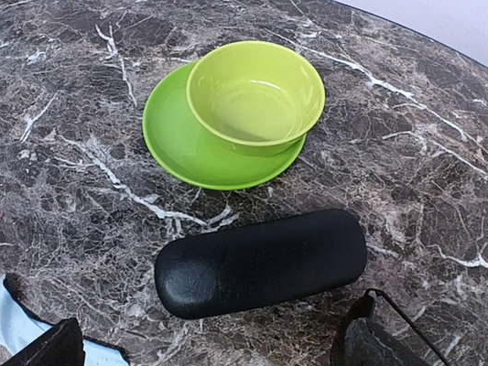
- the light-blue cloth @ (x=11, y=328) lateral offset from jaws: left: 17.5 centimeters
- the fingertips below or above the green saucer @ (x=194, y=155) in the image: below
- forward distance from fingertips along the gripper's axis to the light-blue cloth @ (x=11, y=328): 7.6 centimeters
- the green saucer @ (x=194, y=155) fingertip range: 19.9 centimeters
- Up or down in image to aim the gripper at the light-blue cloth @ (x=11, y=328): down
